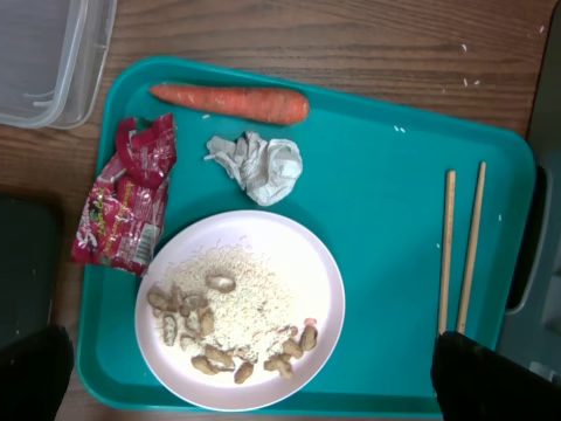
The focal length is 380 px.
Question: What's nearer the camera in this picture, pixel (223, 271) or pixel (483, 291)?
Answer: Looking at pixel (223, 271) and pixel (483, 291), the camera sits closer to pixel (223, 271).

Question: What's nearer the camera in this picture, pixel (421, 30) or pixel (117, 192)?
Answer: Looking at pixel (421, 30) and pixel (117, 192), the camera sits closer to pixel (117, 192).

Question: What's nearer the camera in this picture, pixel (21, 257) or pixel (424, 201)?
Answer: Looking at pixel (21, 257) and pixel (424, 201), the camera sits closer to pixel (21, 257).

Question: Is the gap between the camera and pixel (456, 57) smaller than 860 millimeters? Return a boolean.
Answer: True

